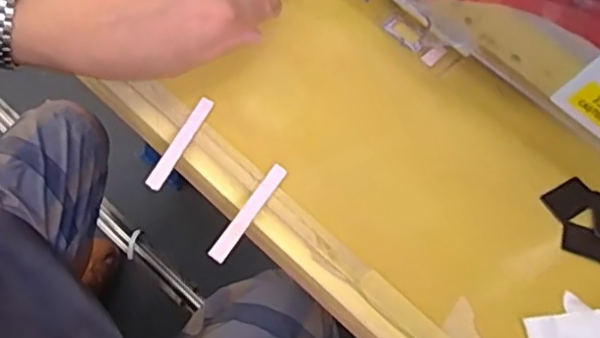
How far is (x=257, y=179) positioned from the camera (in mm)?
416

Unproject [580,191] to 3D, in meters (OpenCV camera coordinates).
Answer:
(0.188, 0.015, 0.468)

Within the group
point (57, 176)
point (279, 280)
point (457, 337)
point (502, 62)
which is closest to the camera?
point (457, 337)

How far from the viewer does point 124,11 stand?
352mm

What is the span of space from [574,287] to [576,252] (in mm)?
26

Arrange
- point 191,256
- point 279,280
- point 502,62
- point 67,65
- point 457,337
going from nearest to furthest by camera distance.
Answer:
1. point 67,65
2. point 457,337
3. point 502,62
4. point 279,280
5. point 191,256

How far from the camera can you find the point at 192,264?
1.202 metres

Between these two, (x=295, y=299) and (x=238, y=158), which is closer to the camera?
(x=238, y=158)

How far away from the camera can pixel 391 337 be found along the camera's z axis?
40.3 cm

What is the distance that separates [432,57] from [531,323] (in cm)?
20.0

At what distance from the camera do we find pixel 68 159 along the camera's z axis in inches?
25.56

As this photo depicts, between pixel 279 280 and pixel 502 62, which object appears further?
pixel 279 280

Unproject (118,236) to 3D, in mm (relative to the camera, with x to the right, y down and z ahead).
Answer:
(-369, 139, 1196)

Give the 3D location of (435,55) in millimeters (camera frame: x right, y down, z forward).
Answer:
(99, -87, 490)

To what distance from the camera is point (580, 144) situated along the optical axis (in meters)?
0.483

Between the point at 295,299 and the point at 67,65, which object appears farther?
the point at 295,299

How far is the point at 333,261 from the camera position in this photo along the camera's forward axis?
0.406m

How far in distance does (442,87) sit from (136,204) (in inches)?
34.41

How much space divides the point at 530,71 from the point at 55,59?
1.025 feet

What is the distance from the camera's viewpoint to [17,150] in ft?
2.068

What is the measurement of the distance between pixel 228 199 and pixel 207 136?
0.151ft

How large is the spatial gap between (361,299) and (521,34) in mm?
201

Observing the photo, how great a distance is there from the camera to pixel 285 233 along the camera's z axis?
0.411 m
